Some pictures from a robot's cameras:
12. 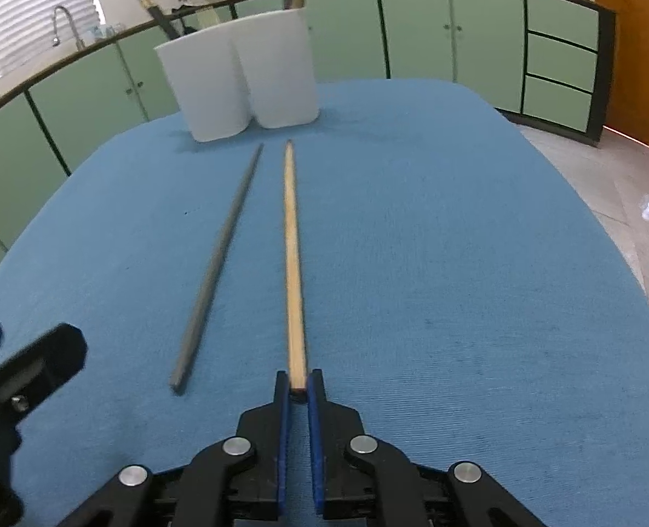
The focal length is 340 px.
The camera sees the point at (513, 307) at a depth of 141 mm.
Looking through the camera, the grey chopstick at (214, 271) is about 180 mm away.
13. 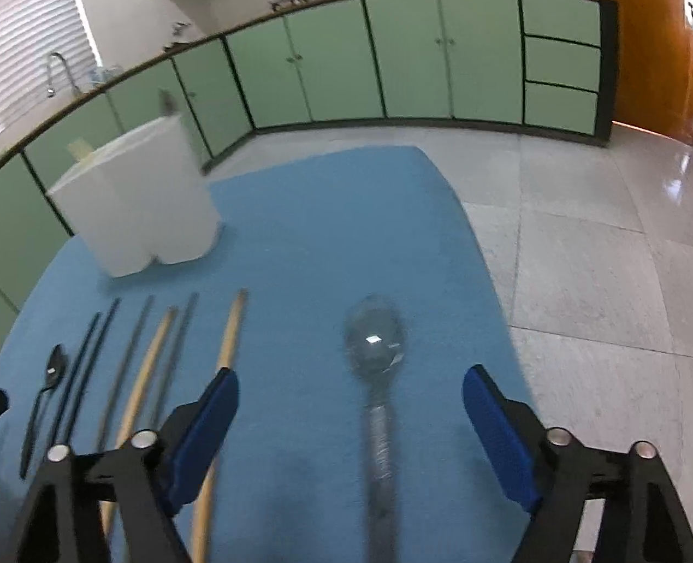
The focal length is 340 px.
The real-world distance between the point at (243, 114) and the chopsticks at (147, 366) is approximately 2134 mm.
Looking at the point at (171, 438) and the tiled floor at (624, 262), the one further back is the tiled floor at (624, 262).
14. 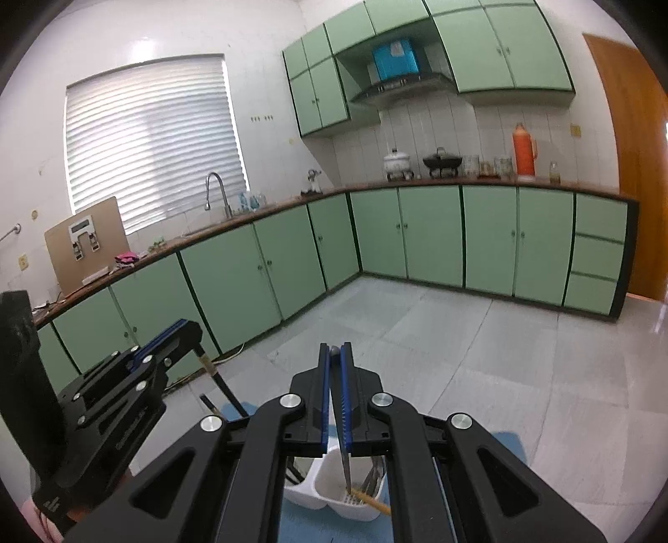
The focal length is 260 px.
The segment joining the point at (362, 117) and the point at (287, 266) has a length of 1407 mm.
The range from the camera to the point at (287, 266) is 1680 mm.
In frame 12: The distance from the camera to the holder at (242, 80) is 291 mm.
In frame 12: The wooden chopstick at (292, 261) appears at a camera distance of 176 mm.
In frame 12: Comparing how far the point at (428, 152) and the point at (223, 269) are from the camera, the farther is the point at (428, 152).
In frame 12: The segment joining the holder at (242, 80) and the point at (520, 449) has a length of 351 mm.
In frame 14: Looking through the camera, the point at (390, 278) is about 2115 mm away.
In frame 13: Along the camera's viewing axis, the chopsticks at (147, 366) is 205 mm out.
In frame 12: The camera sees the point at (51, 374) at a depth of 76 mm.
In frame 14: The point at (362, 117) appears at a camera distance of 1825 mm.
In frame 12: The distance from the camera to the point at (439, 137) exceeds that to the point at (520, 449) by 176 mm.
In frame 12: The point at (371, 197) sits 215 mm from the camera.
